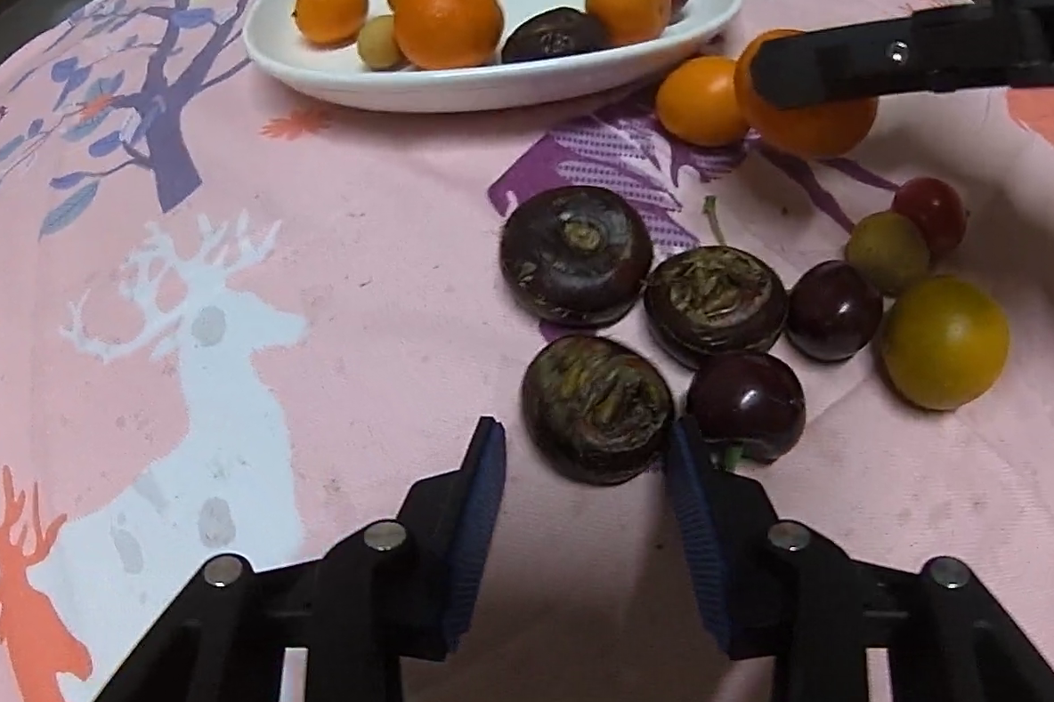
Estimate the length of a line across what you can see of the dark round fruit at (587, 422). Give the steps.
Physical size: about 3.3 cm
Opposite edges: (562, 474), (625, 348)
Size in pixels = sqrt((625 - 562)^2 + (474 - 348)^2) = 141 px
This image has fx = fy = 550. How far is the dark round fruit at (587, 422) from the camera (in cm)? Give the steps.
Distance from the camera = focal length * physical size / size in pixels = 550 * 3.3 / 141 = 12.9 cm
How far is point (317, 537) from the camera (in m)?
0.115
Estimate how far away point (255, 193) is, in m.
0.181
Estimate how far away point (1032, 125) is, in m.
0.230
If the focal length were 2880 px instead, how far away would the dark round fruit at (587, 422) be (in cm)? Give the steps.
Distance from the camera = focal length * physical size / size in pixels = 2880 * 3.3 / 141 = 67.4 cm
